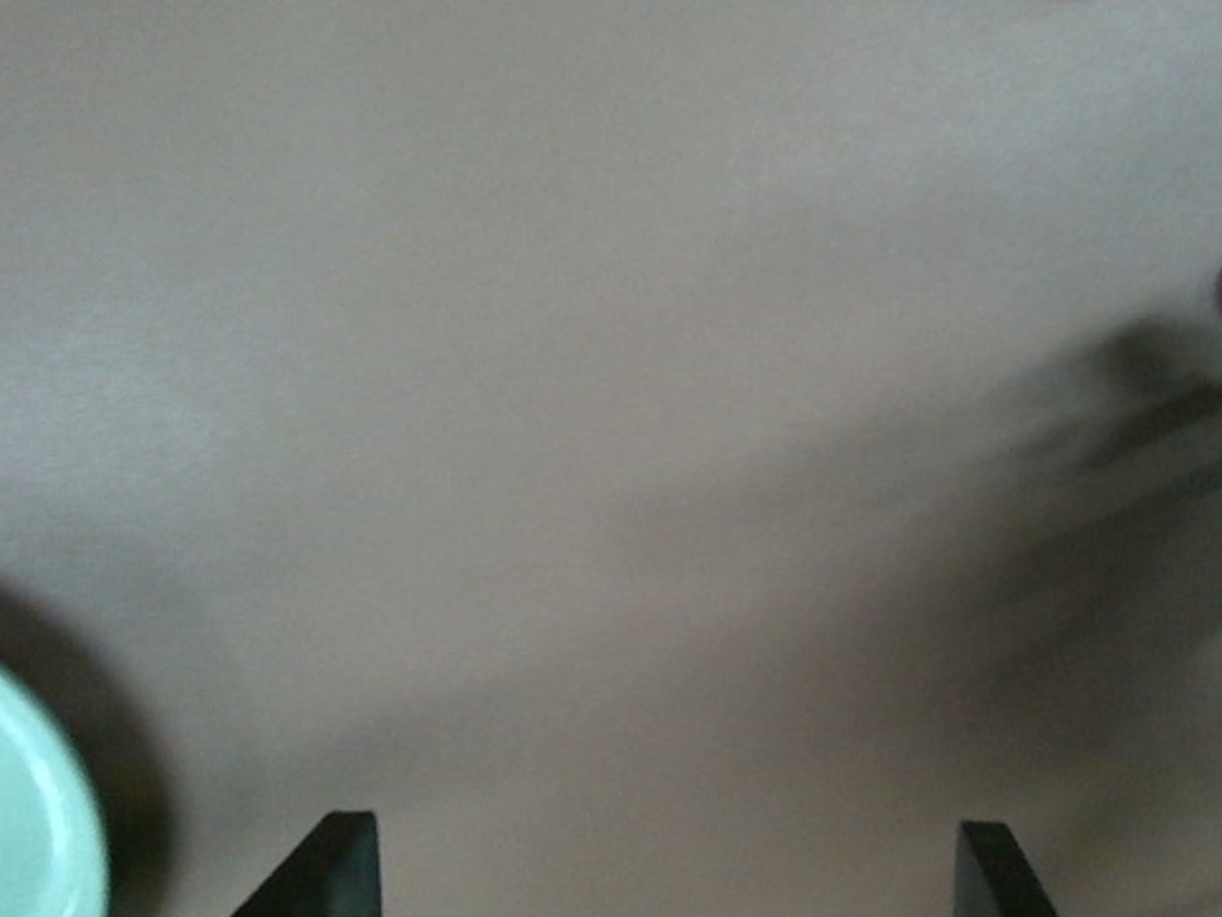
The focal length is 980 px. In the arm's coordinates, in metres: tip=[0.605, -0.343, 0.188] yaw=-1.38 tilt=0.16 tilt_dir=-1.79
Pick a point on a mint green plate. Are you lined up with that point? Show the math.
Mint green plate: at (8, 827)
Where the gripper would land: (622, 591)
Error right in the image ≈ -0.211 m
Error up in the image ≈ -0.068 m
Image right, in the arm's axes = (cos(yaw), sin(yaw)) = (cos(-1.38), sin(-1.38)) = (0.190, -0.982)
Image up, in the arm's axes = (-sin(yaw), cos(yaw)) = (0.982, 0.190)
Move = error right × image right + error up × image up = -0.211 × (0.190, -0.982) + (-0.068) × (0.982, 0.190) = (-0.107, 0.194) m
Target = tip + move = (0.605, -0.343) + (-0.107, 0.194) = (0.498, -0.149) m
Length of the move = √((-0.107)² + 0.194²) = 0.222 m
Lined up (within 0.02 m)? 0.222 ≥ 0.02, so no
